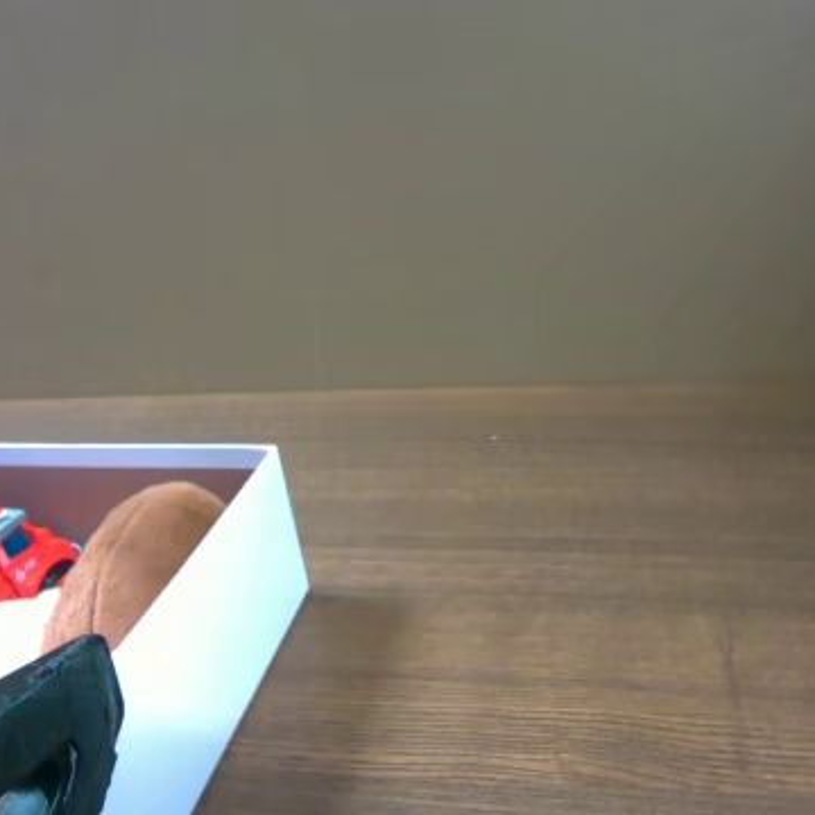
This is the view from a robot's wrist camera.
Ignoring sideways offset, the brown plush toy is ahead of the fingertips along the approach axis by 18 cm.
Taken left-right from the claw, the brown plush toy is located 15 cm to the left.
